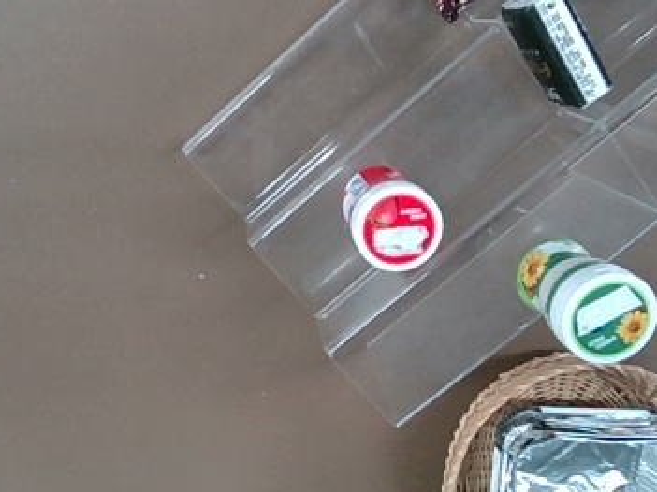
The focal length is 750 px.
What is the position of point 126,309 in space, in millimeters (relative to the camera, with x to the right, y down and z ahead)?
(-172, 54, 623)

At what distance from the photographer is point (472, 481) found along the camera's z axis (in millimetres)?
686

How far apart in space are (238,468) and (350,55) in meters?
0.379

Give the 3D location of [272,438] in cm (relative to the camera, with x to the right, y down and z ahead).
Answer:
(-5.1, 17.5, 66.9)

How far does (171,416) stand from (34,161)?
0.250 metres

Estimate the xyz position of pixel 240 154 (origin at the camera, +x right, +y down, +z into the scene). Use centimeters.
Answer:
(-7.1, -7.3, 59.3)

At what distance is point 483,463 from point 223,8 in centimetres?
45.5

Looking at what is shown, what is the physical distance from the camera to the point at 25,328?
2.037 feet

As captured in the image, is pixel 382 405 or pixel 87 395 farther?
pixel 87 395

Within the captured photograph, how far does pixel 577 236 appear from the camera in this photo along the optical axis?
53.8 centimetres

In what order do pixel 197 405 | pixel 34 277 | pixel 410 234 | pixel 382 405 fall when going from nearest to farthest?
pixel 410 234 → pixel 382 405 → pixel 34 277 → pixel 197 405

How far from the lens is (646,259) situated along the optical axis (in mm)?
651

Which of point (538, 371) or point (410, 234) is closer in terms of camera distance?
point (410, 234)

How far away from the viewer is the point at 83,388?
0.641 metres

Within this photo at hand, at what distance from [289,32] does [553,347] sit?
0.365 m

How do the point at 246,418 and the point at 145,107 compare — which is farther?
the point at 246,418

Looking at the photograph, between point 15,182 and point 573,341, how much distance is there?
43.6 centimetres

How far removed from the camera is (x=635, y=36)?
588 millimetres

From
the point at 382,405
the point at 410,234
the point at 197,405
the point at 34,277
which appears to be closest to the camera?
the point at 410,234

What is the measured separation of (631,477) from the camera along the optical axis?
66.2 cm

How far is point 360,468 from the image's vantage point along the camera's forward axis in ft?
2.251

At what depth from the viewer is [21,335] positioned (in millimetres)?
623

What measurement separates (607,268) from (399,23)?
0.902 ft
